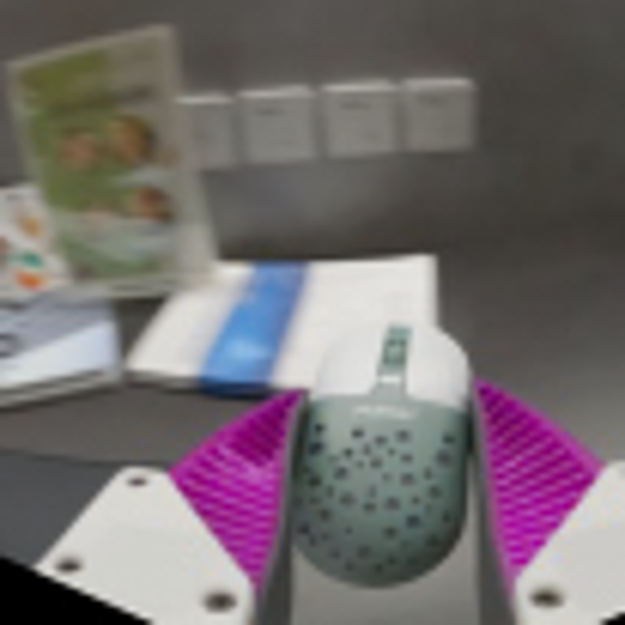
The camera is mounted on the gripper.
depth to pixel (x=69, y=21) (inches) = 21.2
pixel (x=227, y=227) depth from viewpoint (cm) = 69.2
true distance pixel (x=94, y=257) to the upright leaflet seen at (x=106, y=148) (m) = 0.143
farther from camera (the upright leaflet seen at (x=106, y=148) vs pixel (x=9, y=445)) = upright leaflet seen at (x=106, y=148)
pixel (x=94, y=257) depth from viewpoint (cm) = 62.8
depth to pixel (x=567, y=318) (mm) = 561
